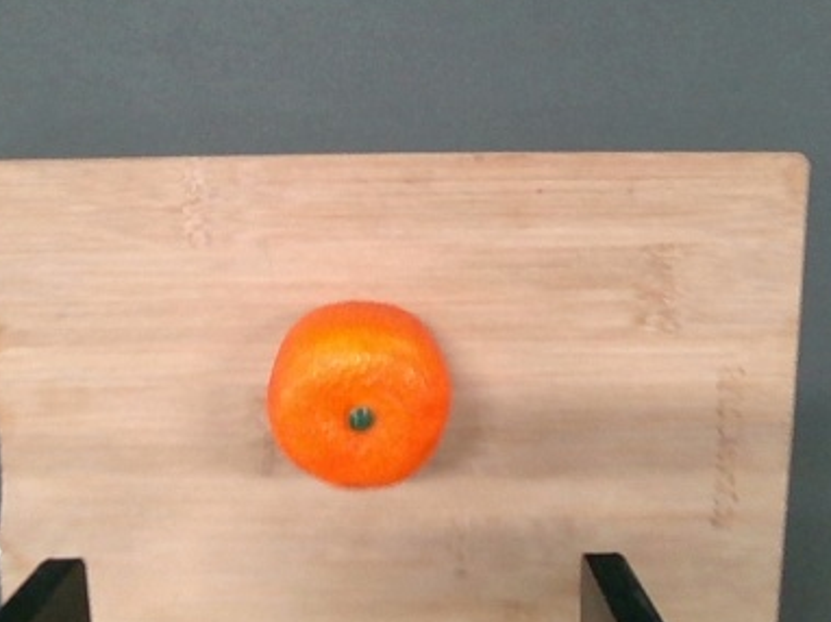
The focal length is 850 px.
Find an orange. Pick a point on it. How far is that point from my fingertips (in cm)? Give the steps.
Where the fingertips would meet: pixel (338, 610), depth ≈ 16.4 cm
Orange: pixel (357, 381), depth ≈ 28.5 cm
Ahead = object depth - fingertip depth = 28.5 - 16.4 = 12.1 cm
Right of the fingertips ≈ -0.1 cm
Down from the fingertips ≈ -3.2 cm
Straight-line distance = √(ahead² + right² + down²) = √(12.1² + (-0.1)² + (-3.2)²) = 12.5 cm
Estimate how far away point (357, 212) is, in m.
0.330
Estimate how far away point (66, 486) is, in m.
0.351
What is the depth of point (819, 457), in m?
0.359
